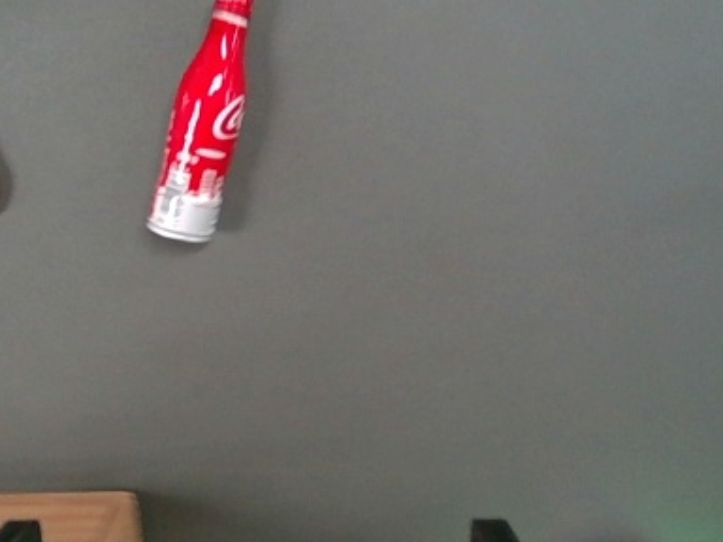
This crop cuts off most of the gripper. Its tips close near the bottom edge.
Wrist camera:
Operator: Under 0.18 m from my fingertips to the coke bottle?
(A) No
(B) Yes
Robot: A
